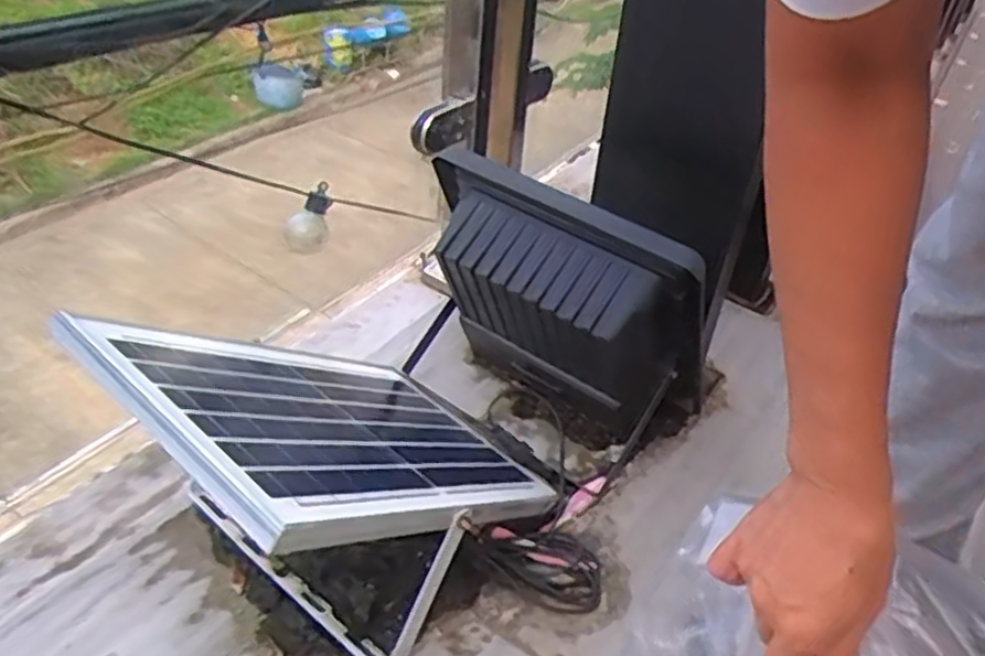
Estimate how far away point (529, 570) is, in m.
0.646
